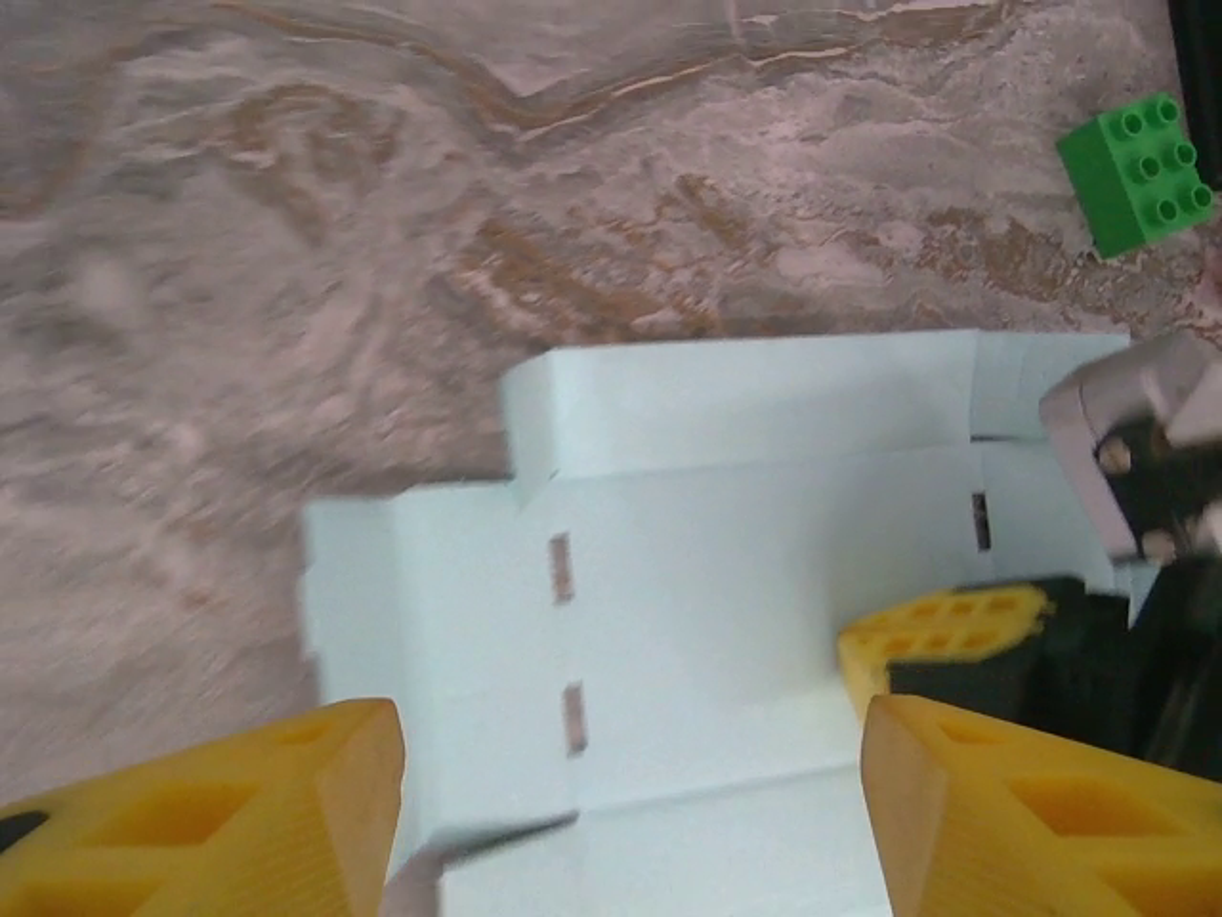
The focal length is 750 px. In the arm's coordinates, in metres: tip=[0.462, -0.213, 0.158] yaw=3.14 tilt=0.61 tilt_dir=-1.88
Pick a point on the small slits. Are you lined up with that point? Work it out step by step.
Small slits: pixel (562, 568)
Where the gripper would land, going straight down: (538, 633)
Offset right in the image ≈ 0.007 m
Offset up in the image ≈ 0.020 m
Image right, in the arm's axes = (cos(yaw), sin(yaw)) = (cos(3.14), sin(3.14)) = (-1.000, 0.002)
Image up, in the arm's axes = (-sin(yaw), cos(yaw)) = (-0.002, -1.000)
Move = offset right * image right + offset up * image up = 0.007 * (-1.000, 0.002) + 0.020 * (-0.002, -1.000) = (-0.007, -0.020) m
New position = tip + move = (0.462, -0.213) + (-0.007, -0.020) = (0.455, -0.233) m
Length of the move = sqrt((-0.007)^2 + (-0.020)^2) = 0.021 m
Lined up (within 0.02 m)? 0.021 >= 0.02, so no
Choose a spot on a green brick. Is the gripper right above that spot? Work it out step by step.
Green brick: pixel (1140, 172)
Where the gripper would land, going straight down: (538, 633)
Offset right in the image ≈ 0.203 m
Offset up in the image ≈ 0.152 m
Image right, in the arm's axes = (cos(yaw), sin(yaw)) = (cos(3.14), sin(3.14)) = (-1.000, 0.002)
Image up, in the arm's axes = (-sin(yaw), cos(yaw)) = (-0.002, -1.000)
Move = offset right * image right + offset up * image up = 0.203 * (-1.000, 0.002) + 0.152 * (-0.002, -1.000) = (-0.203, -0.152) m
New position = tip + move = (0.462, -0.213) + (-0.203, -0.152) = (0.259, -0.365) m
Length of the move = sqrt((-0.203)^2 + (-0.152)^2) = 0.254 m
Lined up (within 0.02 m)? 0.254 >= 0.02, so no
